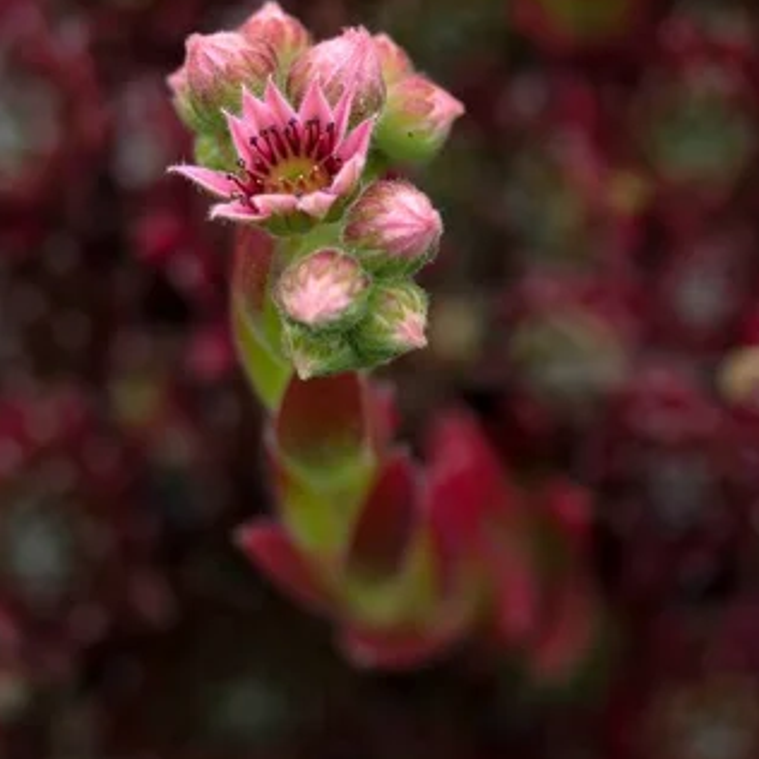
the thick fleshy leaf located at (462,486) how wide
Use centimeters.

1.1 centimeters.

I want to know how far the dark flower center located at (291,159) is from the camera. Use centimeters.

29.2 centimeters.

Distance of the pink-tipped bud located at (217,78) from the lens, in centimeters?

29.2 centimeters.

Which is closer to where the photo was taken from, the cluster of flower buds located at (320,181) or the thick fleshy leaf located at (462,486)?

The cluster of flower buds.

